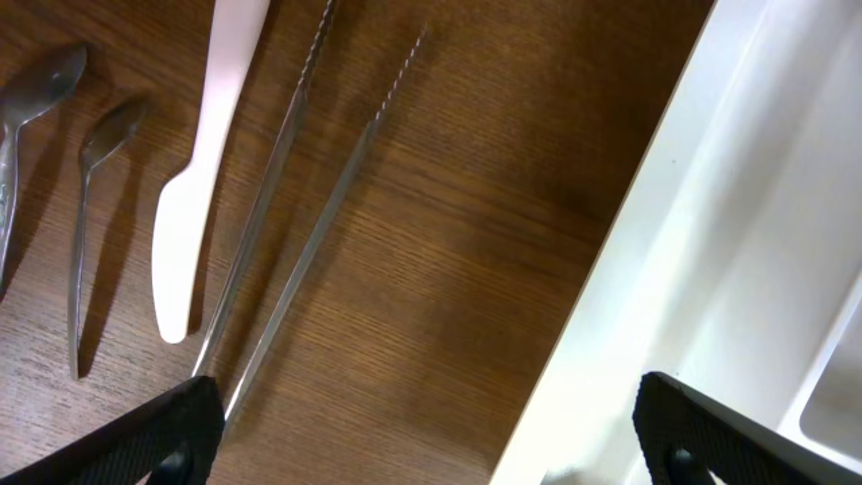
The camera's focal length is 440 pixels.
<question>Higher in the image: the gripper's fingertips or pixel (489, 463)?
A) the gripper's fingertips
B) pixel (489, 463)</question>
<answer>A)</answer>
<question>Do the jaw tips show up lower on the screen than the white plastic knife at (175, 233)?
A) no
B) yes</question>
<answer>B)</answer>
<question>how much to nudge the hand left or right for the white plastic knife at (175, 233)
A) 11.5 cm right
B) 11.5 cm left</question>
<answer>B)</answer>
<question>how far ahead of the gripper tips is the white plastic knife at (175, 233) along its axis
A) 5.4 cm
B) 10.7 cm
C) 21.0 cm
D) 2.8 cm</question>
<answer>B)</answer>
